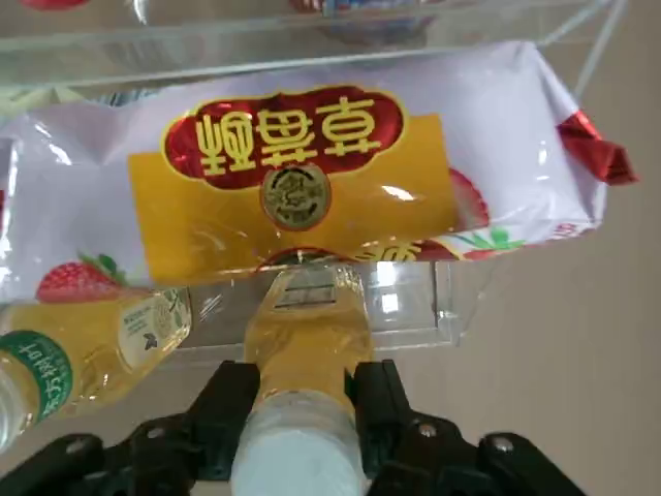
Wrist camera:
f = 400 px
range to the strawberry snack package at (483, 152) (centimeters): 10.3
